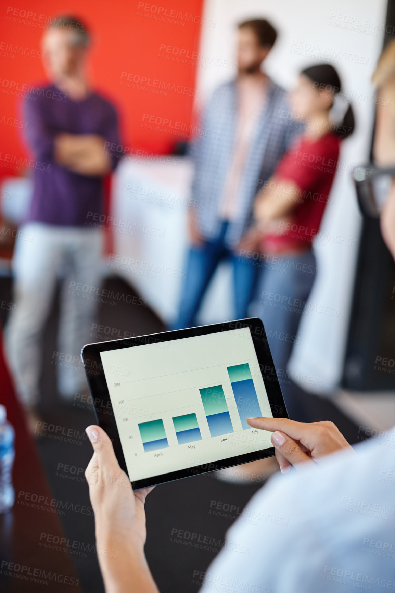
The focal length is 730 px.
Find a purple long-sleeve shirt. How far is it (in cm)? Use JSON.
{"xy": [50, 175], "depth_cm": 314.9}
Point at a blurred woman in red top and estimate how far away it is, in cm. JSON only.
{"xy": [298, 209], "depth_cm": 282.9}
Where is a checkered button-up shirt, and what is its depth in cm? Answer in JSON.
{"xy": [222, 154], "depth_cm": 325.2}
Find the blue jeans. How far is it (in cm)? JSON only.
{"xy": [283, 301], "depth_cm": 258.0}
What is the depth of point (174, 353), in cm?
147.8
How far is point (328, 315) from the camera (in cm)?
360.2
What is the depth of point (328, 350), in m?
3.664
